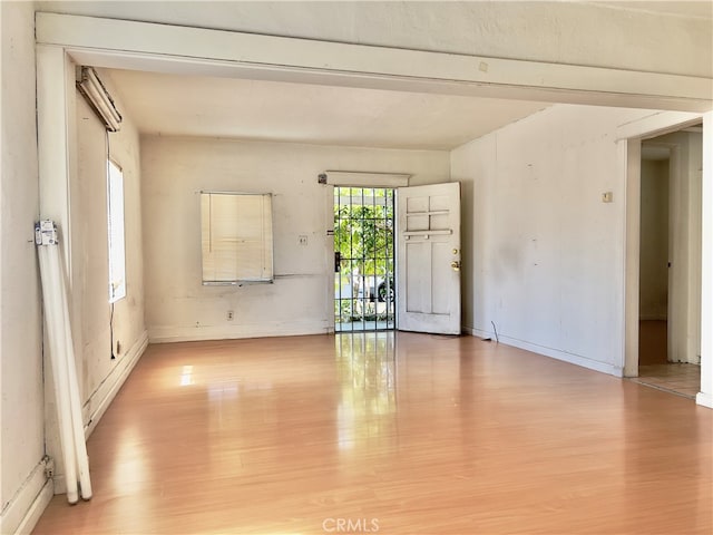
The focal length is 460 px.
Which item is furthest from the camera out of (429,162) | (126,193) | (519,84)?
(429,162)

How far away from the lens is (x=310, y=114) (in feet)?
15.7

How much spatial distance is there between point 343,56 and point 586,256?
10.6 ft

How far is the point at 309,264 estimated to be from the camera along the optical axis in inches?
250

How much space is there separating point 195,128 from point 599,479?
17.0 ft

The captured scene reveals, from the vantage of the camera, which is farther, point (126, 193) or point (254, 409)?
point (126, 193)

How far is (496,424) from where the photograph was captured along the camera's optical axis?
118 inches

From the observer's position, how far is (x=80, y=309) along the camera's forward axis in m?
2.31

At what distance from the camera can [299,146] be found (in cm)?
626

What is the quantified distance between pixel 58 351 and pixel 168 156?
4.33 m

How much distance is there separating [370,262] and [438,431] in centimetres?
423

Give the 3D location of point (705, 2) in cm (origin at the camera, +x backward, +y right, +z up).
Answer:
(-278, 213, 161)

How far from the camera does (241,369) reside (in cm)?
445

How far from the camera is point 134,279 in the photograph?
16.3ft

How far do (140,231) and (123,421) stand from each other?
3.09 meters

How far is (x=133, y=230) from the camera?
4.96m

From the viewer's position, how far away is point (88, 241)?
3047 millimetres

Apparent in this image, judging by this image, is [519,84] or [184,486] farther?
[519,84]

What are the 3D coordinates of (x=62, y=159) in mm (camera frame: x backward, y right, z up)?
(-2125, -1366, 500)

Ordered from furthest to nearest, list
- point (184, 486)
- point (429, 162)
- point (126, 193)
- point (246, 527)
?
point (429, 162) → point (126, 193) → point (184, 486) → point (246, 527)

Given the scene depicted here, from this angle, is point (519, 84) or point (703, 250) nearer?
point (519, 84)

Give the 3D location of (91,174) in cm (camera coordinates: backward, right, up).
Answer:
(-316, -183, 64)

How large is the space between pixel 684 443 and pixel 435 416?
1.45 metres
